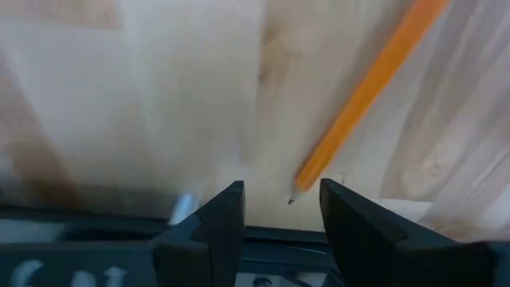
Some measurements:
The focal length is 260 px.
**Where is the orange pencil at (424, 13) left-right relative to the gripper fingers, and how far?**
4.4 centimeters right

